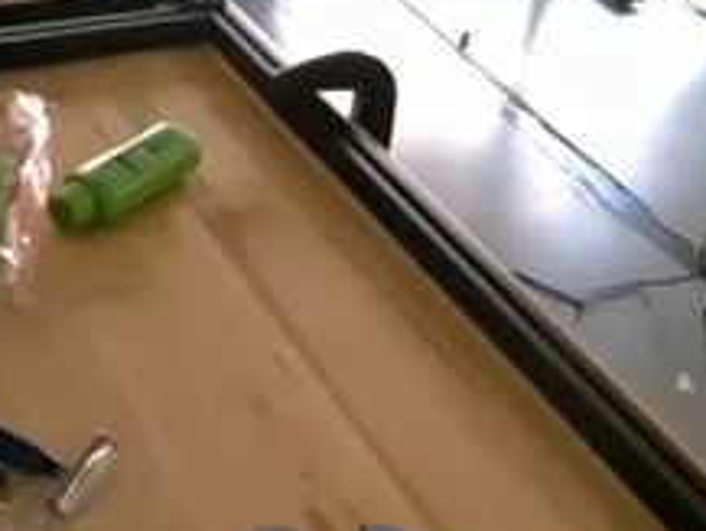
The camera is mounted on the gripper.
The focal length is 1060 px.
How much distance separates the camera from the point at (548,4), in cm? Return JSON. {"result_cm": 321}
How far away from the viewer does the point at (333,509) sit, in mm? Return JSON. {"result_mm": 432}
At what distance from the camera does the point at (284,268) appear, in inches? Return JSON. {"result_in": 22}
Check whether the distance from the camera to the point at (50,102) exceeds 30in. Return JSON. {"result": false}
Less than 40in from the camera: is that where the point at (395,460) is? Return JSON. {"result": true}
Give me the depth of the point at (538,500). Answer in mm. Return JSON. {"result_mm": 454}
